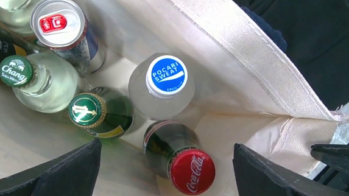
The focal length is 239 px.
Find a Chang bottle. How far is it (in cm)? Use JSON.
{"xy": [15, 71], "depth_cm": 19.5}
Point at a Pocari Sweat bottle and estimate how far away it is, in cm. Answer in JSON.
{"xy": [166, 77], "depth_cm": 17.2}
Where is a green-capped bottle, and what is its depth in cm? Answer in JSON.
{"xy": [88, 110], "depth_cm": 18.4}
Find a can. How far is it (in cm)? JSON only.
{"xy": [57, 22], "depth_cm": 23.4}
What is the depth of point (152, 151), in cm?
21.2
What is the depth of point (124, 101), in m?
0.282
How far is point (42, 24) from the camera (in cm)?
23.2
